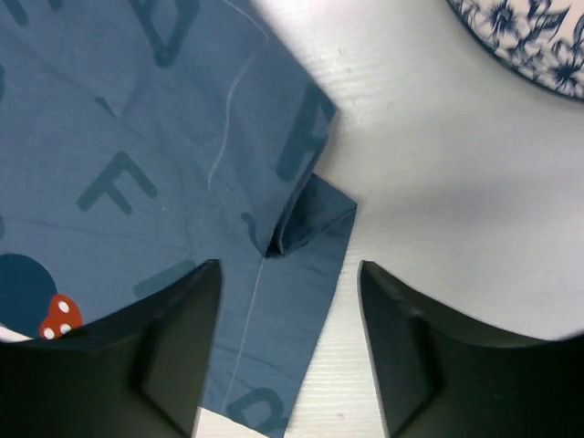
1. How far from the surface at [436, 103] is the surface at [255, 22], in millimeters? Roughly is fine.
Roughly 109 mm in a straight line.
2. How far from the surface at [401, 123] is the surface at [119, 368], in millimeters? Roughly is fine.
Roughly 181 mm in a straight line.
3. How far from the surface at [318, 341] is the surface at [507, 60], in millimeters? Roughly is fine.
Roughly 192 mm in a straight line.
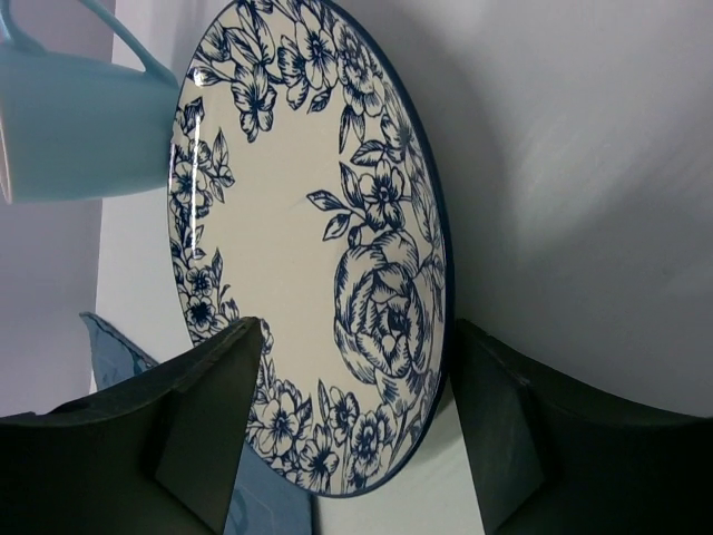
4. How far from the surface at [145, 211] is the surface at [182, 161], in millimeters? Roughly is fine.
Roughly 158 mm in a straight line.
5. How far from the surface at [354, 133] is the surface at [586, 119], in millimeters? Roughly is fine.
Roughly 80 mm in a straight line.
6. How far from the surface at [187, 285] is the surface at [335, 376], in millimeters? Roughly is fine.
Roughly 133 mm in a straight line.
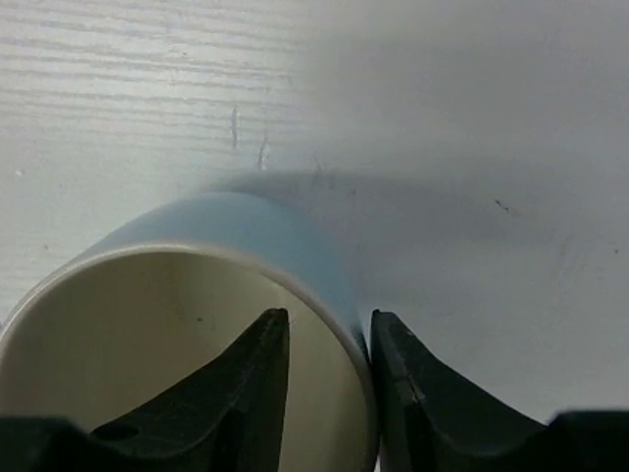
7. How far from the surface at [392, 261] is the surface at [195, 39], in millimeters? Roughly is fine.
Roughly 104 mm in a straight line.
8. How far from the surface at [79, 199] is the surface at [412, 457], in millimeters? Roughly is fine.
Roughly 178 mm in a straight line.
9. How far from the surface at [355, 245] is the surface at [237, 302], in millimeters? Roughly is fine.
Roughly 47 mm in a straight line.
